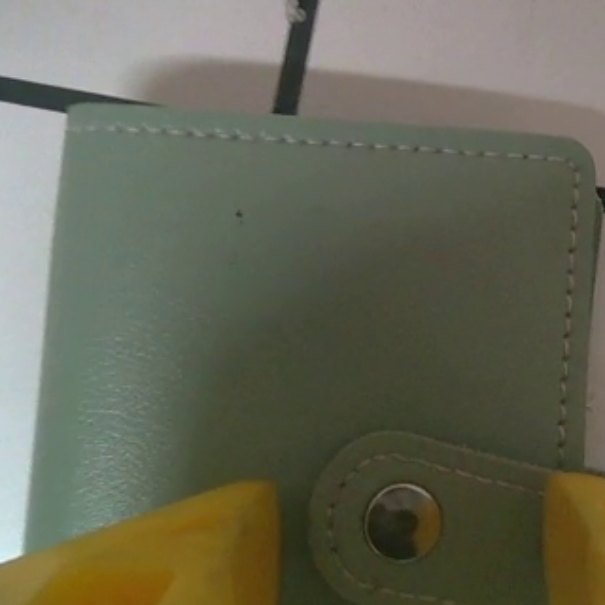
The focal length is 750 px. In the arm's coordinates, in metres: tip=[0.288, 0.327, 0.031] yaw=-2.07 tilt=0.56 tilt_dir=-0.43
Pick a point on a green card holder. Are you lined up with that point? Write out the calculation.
Green card holder: pixel (329, 311)
Going straight down, the gripper lands at: (411, 519)
Offset right in the image ≈ -0.010 m
Offset up in the image ≈ 0.026 m
Image right, in the arm's axes = (cos(yaw), sin(yaw)) = (cos(-2.07), sin(-2.07)) = (-0.479, -0.878)
Image up, in the arm's axes = (-sin(yaw), cos(yaw)) = (0.878, -0.479)
Move = offset right * image right + offset up * image up = -0.010 * (-0.479, -0.878) + 0.026 * (0.878, -0.479) = (0.028, -0.004) m
Target = tip + move = (0.288, 0.327) + (0.028, -0.004) = (0.316, 0.323) m
Distance to move = sqrt(0.028^2 + (-0.004)^2) = 0.028 m
Lined up (within 0.02 m)? 0.028 >= 0.02, so no
